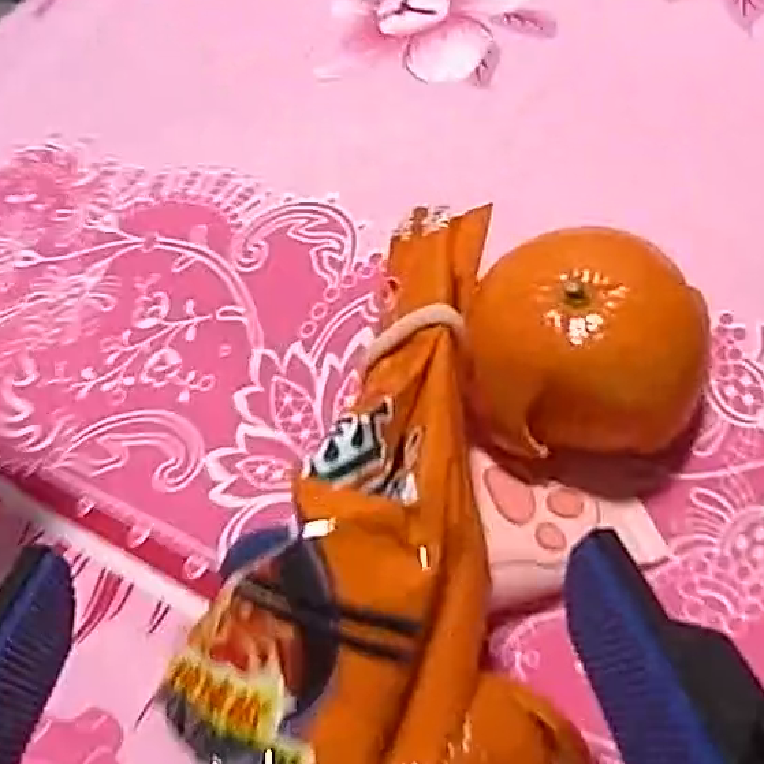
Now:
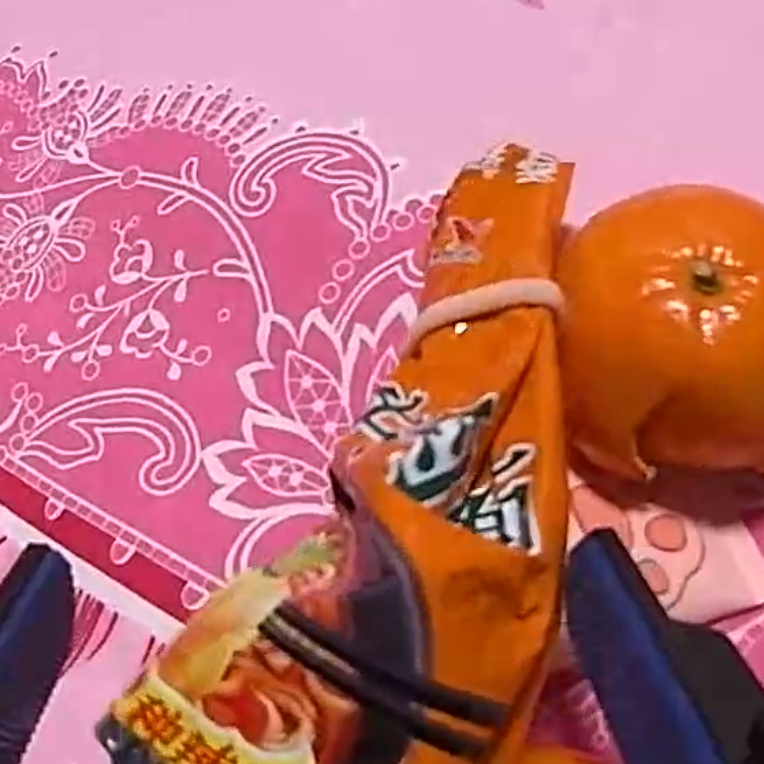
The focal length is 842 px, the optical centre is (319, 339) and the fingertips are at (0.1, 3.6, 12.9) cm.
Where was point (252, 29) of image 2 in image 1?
[251, 117]
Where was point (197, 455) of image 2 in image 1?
[200, 460]
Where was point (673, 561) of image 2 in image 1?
[570, 524]
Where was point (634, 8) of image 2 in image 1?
[570, 84]
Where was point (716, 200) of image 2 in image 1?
[595, 235]
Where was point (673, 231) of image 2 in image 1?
[555, 261]
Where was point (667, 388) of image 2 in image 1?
[543, 382]
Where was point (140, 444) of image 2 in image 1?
[155, 453]
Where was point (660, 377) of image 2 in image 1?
[536, 373]
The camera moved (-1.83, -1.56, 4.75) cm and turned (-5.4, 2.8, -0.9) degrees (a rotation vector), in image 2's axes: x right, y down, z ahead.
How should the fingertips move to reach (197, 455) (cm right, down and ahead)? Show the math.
Match in image 1: (200, 460)
Lens distortion: small
Without the rotation = (200, 460) rotated by (5.4, -2.8, 0.9) degrees = (158, 378)
Disparity in y = 378 − 455 = -77 px
Pixels from centre = 378 − 339 = 39 px
Depth = (focal length × move down − pixels from centre × move ahead) ÷ disparity = (842 × (-1.56) − 39 × 4.75) ÷ (-77) = (-1313.52 − 185.25) ÷ (-77) = -1498.77 ÷ (-77) = 19.5 cm
Right of the camera = (x − centre x) × depth ÷ focal length = (197 − 319) × 19.5 ÷ 842 = -2.8 cm
Down from the camera = (y − centre y) × depth ÷ focal length = (455 − 339) × 19.5 ÷ 842 = 2.7 cm
Offset = (right, down, depth) − fingertips = (-2.8, 2.7, 19.5) − (0.1, 3.6, 12.9) = (-2.9, -0.9, 6.6) cm
Between the fingers? no
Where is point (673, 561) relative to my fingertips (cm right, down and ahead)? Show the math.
Match in image 1: (570, 524)
Lens distortion: too large to triangulate
Depth by eye ≈ 14.6 cm
Right of the camera ≈ 6.7 cm
Down from the camera ≈ 4.2 cm
Offset = (right, down, depth) − fingertips = (6.7, 4.2, 14.6) − (0.1, 3.6, 12.9) = (6.6, 0.6, 1.7) cm
Between the fingers? no
